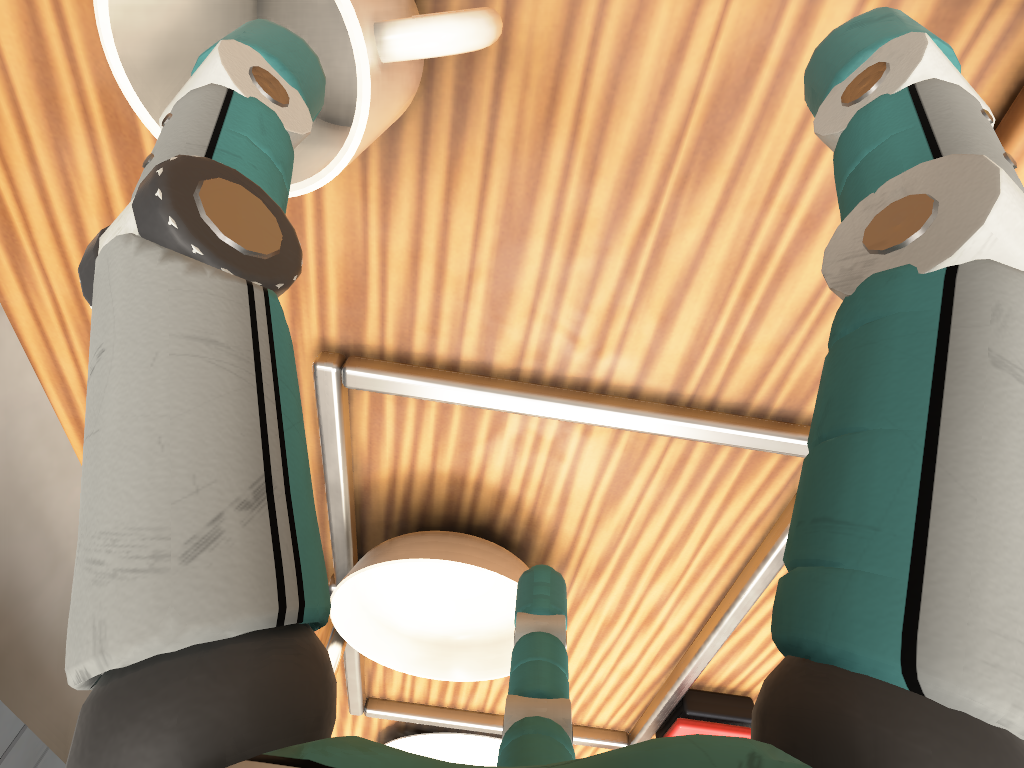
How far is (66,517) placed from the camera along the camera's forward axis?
116.9 centimetres

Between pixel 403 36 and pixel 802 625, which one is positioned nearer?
pixel 802 625

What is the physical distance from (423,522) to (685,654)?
30.0cm

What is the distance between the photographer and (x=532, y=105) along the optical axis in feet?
0.797

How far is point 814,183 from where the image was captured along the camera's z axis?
0.255m

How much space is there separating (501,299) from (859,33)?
22.8cm

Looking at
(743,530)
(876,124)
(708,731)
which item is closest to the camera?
(876,124)

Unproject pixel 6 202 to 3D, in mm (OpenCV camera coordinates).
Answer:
(-277, -99, 288)

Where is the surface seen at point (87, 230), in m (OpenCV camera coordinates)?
(-0.238, -0.086, 0.295)

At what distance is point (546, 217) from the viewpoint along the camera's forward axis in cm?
27.3

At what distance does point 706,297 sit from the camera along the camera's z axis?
0.294 metres

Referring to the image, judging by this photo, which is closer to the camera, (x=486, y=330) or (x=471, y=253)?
(x=471, y=253)

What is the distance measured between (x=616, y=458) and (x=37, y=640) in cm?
143.4

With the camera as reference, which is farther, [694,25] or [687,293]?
[687,293]

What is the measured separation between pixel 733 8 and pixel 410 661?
0.510 meters

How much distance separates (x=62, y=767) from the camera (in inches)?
31.74

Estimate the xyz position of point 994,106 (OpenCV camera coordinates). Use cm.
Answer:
(21.2, -12.2, 23.1)

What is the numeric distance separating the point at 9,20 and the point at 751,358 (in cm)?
40.6

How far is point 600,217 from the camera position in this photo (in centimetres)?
27.2

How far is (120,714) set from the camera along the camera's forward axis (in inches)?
1.45

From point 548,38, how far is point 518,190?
0.066 m

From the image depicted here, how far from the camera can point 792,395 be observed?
0.330 metres

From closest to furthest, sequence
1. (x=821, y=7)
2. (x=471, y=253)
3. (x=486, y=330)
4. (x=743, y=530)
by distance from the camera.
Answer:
(x=821, y=7)
(x=471, y=253)
(x=486, y=330)
(x=743, y=530)
